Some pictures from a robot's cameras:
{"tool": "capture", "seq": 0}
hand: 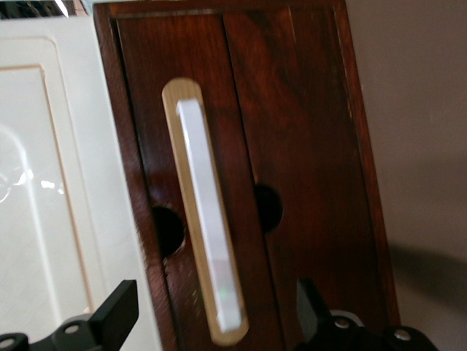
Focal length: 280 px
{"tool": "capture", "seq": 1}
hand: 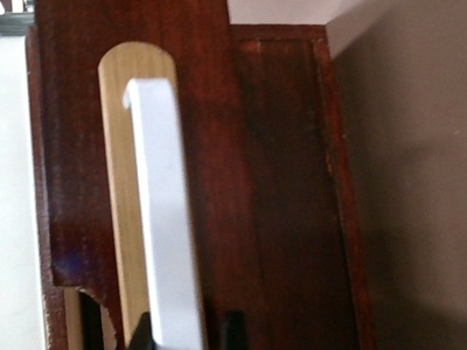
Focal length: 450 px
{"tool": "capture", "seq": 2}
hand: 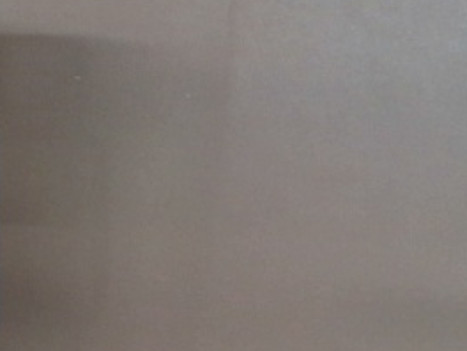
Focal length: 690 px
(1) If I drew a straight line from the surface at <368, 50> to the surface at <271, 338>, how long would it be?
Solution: 26.8 cm
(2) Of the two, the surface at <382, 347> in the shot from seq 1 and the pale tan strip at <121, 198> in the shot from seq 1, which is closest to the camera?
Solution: The pale tan strip at <121, 198> in the shot from seq 1
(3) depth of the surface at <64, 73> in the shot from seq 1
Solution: 16.6 cm
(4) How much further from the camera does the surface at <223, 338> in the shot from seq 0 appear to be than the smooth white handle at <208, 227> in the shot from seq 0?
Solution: 3.5 cm
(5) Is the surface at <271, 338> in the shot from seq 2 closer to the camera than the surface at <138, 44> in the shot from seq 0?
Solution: No
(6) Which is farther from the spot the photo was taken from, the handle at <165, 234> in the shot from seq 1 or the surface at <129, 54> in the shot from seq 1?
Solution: The surface at <129, 54> in the shot from seq 1
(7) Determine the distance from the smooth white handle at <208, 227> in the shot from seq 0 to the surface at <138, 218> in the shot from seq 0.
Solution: 5.7 cm
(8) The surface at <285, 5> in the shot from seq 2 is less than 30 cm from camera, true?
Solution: No
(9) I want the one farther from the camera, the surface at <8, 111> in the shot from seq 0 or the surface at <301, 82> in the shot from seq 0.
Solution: The surface at <301, 82> in the shot from seq 0
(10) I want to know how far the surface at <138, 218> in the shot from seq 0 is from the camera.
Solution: 20.7 cm
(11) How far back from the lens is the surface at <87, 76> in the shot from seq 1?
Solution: 16.8 cm
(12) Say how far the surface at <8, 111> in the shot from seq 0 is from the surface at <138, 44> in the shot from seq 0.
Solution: 9.9 cm
